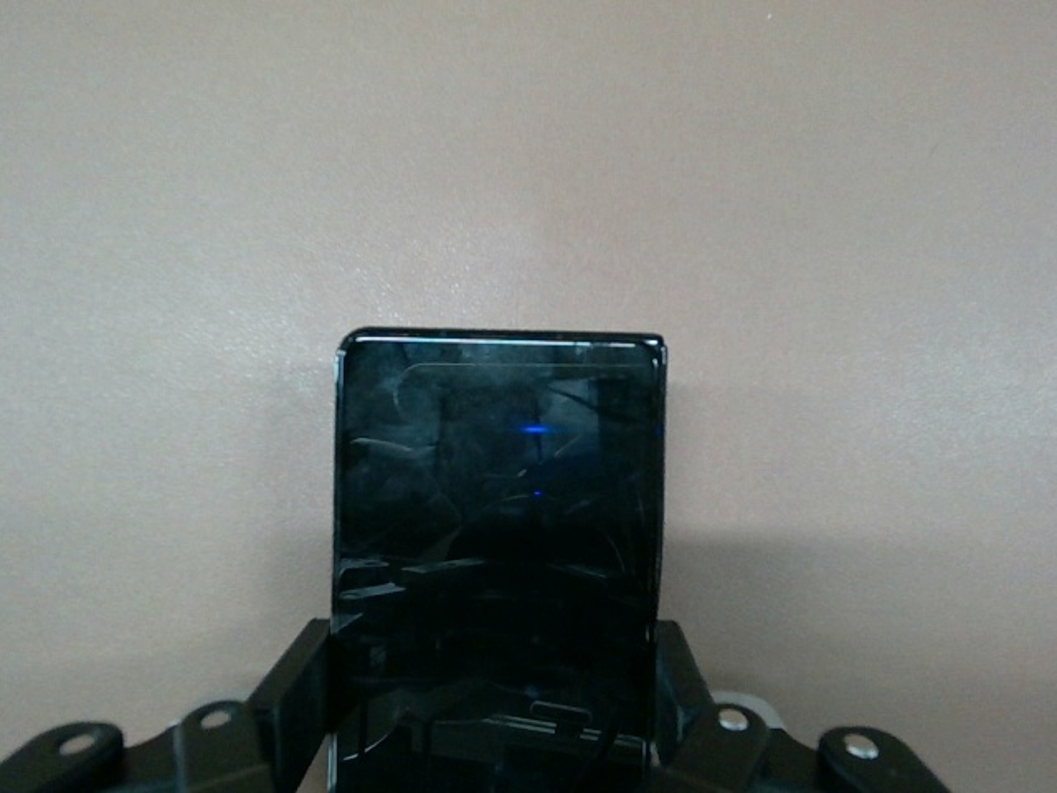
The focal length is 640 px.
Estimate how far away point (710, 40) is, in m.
0.19
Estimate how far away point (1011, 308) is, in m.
0.19
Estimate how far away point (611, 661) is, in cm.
13.3
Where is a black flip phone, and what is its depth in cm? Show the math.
Pixel: (501, 455)
Edge pixels: (334, 560), (660, 565)
Size in the image = √((660 - 334)² + (565 - 560)²) = 326 px
True size ≈ 6.9 cm
Distance from the camera = focal length × true size / size in the image = 640 × 6.9 / 326 = 13.5 cm
